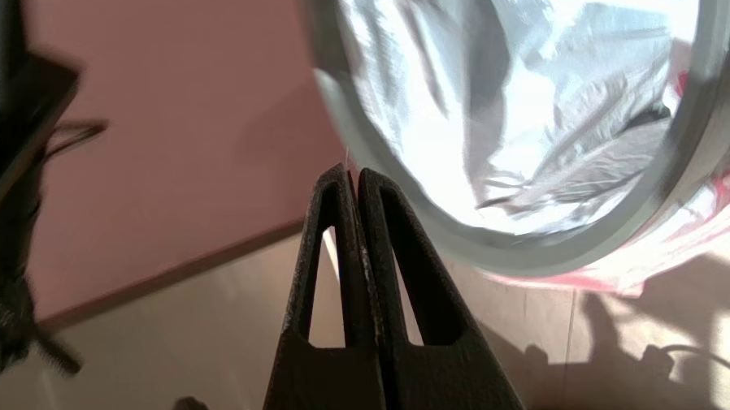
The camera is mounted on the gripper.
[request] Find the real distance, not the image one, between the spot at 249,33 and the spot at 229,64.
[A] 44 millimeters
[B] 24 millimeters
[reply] A
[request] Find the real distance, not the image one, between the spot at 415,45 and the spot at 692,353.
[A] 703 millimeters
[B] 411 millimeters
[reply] B
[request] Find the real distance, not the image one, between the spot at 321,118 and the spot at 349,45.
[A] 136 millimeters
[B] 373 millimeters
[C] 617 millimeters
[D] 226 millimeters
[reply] B
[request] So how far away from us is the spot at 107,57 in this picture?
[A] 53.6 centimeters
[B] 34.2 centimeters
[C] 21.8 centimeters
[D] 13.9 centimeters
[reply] A
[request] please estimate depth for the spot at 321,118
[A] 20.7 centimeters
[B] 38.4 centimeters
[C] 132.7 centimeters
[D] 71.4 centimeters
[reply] D
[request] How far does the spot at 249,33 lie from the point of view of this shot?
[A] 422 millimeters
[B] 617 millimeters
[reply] B
